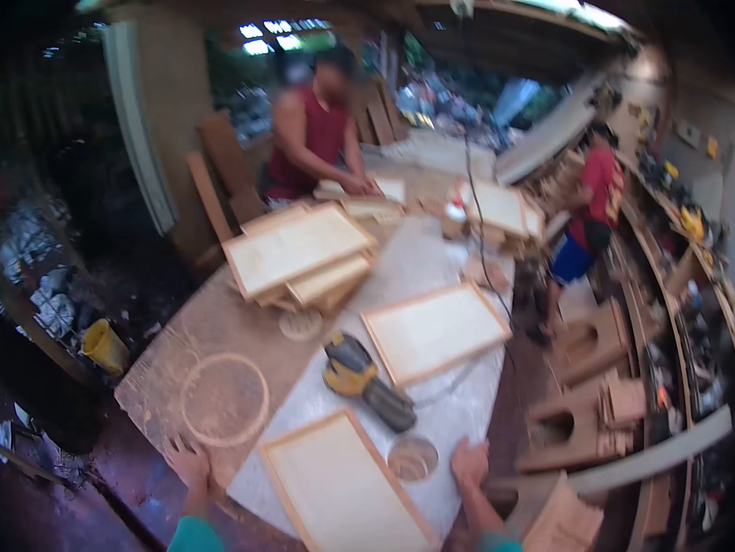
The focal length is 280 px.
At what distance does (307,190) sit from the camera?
121.9 centimetres

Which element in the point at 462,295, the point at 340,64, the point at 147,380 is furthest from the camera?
the point at 340,64

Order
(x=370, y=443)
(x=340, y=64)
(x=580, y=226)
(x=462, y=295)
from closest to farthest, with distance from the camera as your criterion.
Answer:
(x=370, y=443)
(x=462, y=295)
(x=340, y=64)
(x=580, y=226)

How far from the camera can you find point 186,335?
717 mm

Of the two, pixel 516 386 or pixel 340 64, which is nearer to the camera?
pixel 340 64

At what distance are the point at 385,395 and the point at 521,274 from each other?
1549 mm

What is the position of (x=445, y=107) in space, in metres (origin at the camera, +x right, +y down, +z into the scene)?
(2.097, -4.470, 6.370)

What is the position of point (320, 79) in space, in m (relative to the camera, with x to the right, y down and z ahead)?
(-0.204, -0.893, 1.050)

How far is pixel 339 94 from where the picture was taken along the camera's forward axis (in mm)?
1125

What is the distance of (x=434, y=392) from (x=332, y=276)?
392mm

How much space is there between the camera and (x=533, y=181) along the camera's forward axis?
2.560 metres

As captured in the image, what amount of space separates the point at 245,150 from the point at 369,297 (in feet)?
4.904

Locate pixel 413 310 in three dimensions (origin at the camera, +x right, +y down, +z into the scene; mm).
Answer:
(133, 99, 816)

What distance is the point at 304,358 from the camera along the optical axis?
2.333 ft

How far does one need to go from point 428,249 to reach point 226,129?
150.4 centimetres

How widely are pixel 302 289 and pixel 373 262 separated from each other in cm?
24.9

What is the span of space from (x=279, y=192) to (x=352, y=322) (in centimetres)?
81.8

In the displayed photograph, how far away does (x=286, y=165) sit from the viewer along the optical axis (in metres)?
1.214

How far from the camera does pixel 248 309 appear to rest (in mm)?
805

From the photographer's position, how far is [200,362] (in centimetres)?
66.9

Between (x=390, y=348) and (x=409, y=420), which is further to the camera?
(x=390, y=348)

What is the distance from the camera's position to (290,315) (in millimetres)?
805
